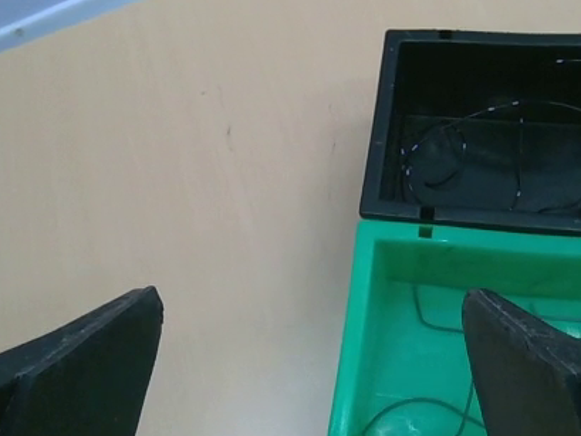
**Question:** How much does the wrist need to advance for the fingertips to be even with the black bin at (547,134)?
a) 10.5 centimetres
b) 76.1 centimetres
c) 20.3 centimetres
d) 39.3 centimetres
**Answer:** c

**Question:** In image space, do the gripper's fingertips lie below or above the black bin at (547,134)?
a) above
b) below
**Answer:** b

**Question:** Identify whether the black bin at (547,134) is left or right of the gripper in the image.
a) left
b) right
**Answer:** b

